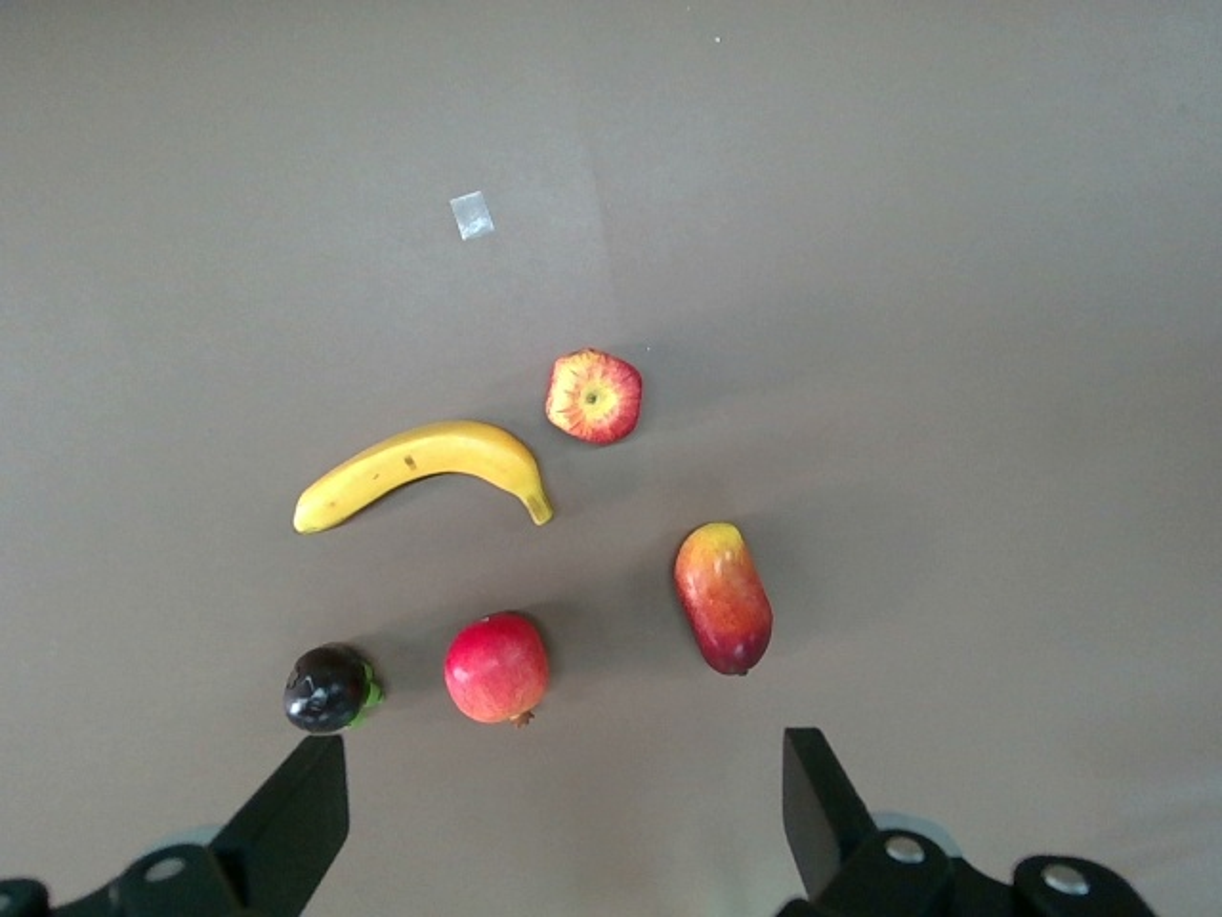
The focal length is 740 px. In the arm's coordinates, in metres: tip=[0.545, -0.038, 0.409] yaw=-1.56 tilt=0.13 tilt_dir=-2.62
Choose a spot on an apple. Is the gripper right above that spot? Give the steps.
Apple: pixel (594, 396)
Where the gripper would land: (570, 442)
Error right in the image ≈ 0.018 m
Error up in the image ≈ 0.042 m
Image right, in the arm's axes = (cos(yaw), sin(yaw)) = (cos(-1.56), sin(-1.56)) = (0.011, -1.000)
Image up, in the arm's axes = (-sin(yaw), cos(yaw)) = (1.000, 0.011)
Move = error right × image right + error up × image up = 0.018 × (0.011, -1.000) + 0.042 × (1.000, 0.011) = (0.042, -0.018) m
New position = tip + move = (0.545, -0.038) + (0.042, -0.018) = (0.587, -0.056) m
Length of the move = √(0.042² + (-0.018)²) = 0.046 m
Lined up (within 0.02 m)? 0.046 ≥ 0.02, so no
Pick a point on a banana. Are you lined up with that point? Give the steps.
Banana: pixel (424, 472)
Where the gripper would land: (570, 442)
Error right in the image ≈ -0.104 m
Error up in the image ≈ -0.013 m
Image right, in the arm's axes = (cos(yaw), sin(yaw)) = (cos(-1.56), sin(-1.56)) = (0.011, -1.000)
Image up, in the arm's axes = (-sin(yaw), cos(yaw)) = (1.000, 0.011)
Move = error right × image right + error up × image up = -0.104 × (0.011, -1.000) + (-0.013) × (1.000, 0.011) = (-0.014, 0.104) m
New position = tip + move = (0.545, -0.038) + (-0.014, 0.104) = (0.531, 0.066) m
Length of the move = √((-0.014)² + 0.104²) = 0.105 m
Lined up (within 0.02 m)? 0.105 ≥ 0.02, so no
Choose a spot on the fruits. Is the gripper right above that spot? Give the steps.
Fruits: pixel (497, 669)
Where the gripper would land: (570, 442)
Error right in the image ≈ -0.058 m
Error up in the image ≈ -0.153 m
Image right, in the arm's axes = (cos(yaw), sin(yaw)) = (cos(-1.56), sin(-1.56)) = (0.011, -1.000)
Image up, in the arm's axes = (-sin(yaw), cos(yaw)) = (1.000, 0.011)
Move = error right × image right + error up × image up = -0.058 × (0.011, -1.000) + (-0.153) × (1.000, 0.011) = (-0.154, 0.056) m
New position = tip + move = (0.545, -0.038) + (-0.154, 0.056) = (0.391, 0.018) m
Length of the move = √((-0.154)² + 0.056²) = 0.164 m
Lined up (within 0.02 m)? 0.164 ≥ 0.02, so no
